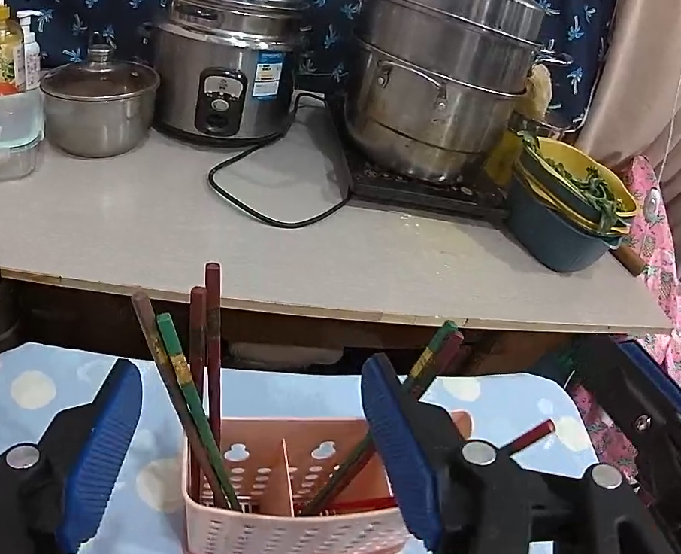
The camera depth at pixel (513,138) is 77.4 cm.
In this image, the depth of pixel (494,190) is roughly 75.9 cm.
Between pixel (379,168) and pixel (138,179), the distance is 36.0 cm.
Along the camera's viewing axis, pixel (88,543) is 28.1 cm out.
When pixel (379,168) and pixel (167,537) are compared by camera distance, the farther is pixel (379,168).
